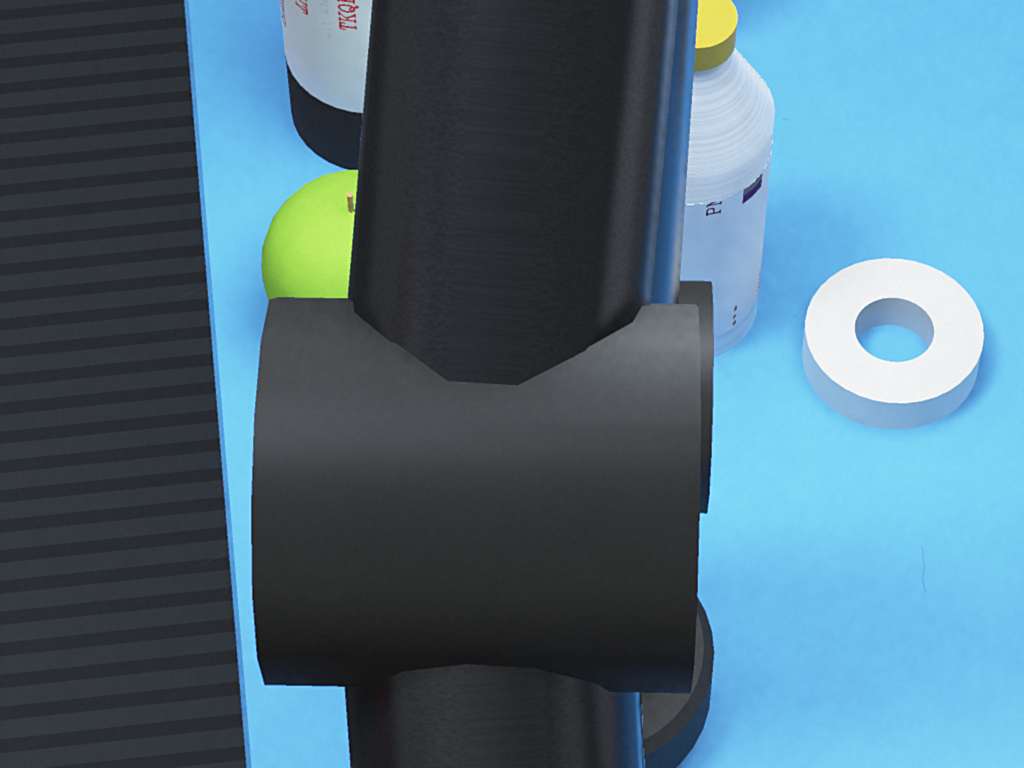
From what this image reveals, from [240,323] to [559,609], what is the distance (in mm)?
735

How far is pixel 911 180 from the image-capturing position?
1375 millimetres

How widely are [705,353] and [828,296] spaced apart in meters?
0.289

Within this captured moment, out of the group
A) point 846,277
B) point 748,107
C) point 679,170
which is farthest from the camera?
point 846,277

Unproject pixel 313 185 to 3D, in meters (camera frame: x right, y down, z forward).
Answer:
(-0.079, -0.079, 1.296)

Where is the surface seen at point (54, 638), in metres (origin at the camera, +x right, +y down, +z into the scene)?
(-0.275, 0.153, 1.970)

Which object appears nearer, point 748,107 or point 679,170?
point 679,170

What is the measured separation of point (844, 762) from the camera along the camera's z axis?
3.999 ft

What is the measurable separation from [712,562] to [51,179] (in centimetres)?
100.0

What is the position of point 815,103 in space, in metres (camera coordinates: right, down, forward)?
(0.130, -0.120, 1.400)

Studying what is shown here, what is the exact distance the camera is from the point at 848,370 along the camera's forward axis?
4.255ft

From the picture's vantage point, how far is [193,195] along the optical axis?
216.1 centimetres

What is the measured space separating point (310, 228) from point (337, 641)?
669mm

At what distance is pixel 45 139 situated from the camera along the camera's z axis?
2.189 m

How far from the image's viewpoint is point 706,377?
1037mm

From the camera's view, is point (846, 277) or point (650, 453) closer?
point (650, 453)

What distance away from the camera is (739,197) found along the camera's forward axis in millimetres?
1243

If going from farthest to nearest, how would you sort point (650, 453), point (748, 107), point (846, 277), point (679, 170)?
point (846, 277) → point (748, 107) → point (679, 170) → point (650, 453)

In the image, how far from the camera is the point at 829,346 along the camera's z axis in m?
1.304

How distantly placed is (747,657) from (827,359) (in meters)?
0.131

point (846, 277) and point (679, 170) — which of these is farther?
point (846, 277)

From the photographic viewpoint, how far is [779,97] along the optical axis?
140.2cm

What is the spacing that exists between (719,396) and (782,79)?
0.553ft
